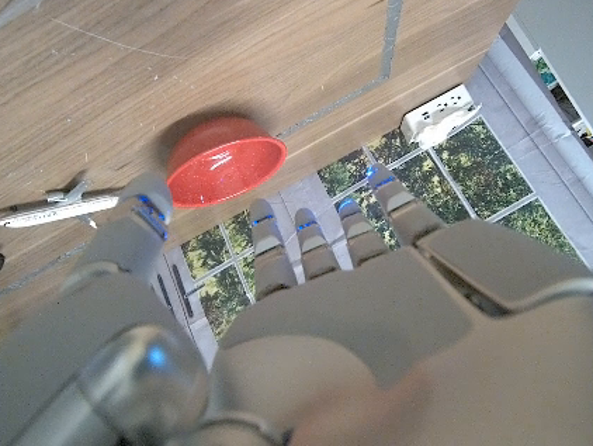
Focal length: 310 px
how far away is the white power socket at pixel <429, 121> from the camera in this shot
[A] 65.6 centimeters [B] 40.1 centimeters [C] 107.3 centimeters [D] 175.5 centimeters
[A]
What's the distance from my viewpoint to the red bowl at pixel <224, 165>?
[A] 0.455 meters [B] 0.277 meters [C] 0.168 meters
[A]
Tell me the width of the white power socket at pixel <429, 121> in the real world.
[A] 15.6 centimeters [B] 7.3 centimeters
[B]
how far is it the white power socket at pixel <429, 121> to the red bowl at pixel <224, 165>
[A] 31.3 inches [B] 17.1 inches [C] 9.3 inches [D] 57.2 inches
[B]
